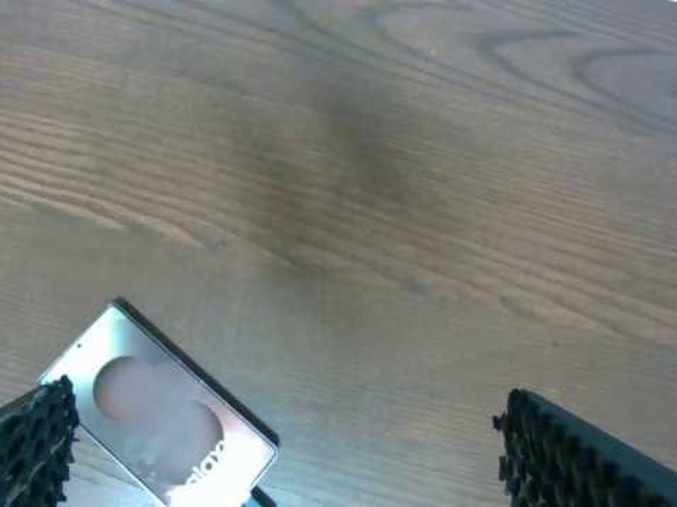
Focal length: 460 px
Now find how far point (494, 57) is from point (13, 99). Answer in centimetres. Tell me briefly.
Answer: 42.7 centimetres
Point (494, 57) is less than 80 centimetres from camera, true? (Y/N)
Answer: Y
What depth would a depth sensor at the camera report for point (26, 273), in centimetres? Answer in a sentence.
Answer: The camera is 32.5 centimetres from point (26, 273).
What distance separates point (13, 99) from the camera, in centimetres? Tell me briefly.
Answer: Roughly 35.7 centimetres from the viewpoint.
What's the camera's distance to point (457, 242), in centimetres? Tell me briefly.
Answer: Around 38.6 centimetres.
